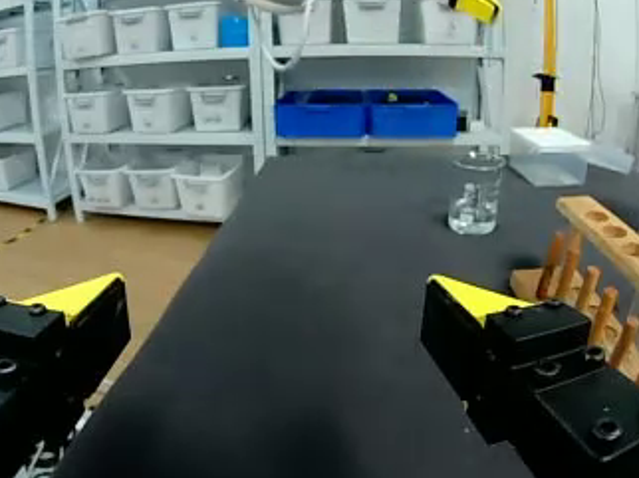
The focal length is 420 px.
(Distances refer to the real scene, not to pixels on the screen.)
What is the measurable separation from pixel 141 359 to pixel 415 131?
1.716 metres

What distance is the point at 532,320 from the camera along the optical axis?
0.082 m

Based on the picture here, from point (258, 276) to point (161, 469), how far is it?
0.222 m

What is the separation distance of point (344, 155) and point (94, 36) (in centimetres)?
171.7

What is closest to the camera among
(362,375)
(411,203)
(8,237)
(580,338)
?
(580,338)

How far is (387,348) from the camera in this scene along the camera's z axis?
302mm

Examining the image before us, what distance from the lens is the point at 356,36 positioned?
171.5 centimetres

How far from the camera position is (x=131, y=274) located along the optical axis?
1755 millimetres

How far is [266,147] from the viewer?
193.3 cm

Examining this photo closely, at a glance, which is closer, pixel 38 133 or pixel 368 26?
pixel 368 26

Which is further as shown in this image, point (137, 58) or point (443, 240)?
point (137, 58)

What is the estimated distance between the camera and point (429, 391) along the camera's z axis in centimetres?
25.9

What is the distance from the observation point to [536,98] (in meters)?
2.184

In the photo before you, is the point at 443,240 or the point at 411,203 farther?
the point at 411,203

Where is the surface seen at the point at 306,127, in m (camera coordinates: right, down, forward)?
(-0.057, -0.502, 1.849)

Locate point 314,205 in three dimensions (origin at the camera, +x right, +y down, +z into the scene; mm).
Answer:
(-7, -45, 560)

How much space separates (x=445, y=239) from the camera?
0.460 meters

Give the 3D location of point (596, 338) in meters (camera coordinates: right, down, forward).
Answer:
(0.174, 0.074, 0.220)

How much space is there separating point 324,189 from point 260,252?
8.16 inches

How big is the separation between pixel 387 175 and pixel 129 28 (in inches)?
69.50

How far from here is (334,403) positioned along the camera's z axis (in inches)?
10.02

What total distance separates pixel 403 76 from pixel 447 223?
199.2cm

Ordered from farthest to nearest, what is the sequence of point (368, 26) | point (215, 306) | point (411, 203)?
point (368, 26)
point (411, 203)
point (215, 306)
